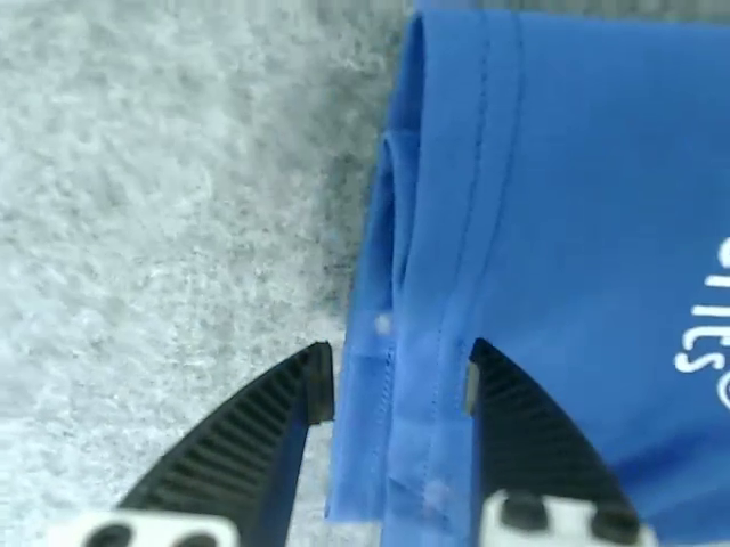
**Question:** whats closer to the camera the double-stitched hem at (439, 342) or the point at (116, 348)
Answer in JSON.
**Answer:** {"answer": "double-stitched hem at (439, 342)"}

**Question:** The point at (561, 495) vs the point at (691, 348): is the first one nearer the camera? Answer in JSON.
**Answer:** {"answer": true}

**Question:** Which is the more distant of the point at (243, 226) and the point at (84, 31)? Answer in JSON.
**Answer:** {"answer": "point at (243, 226)"}

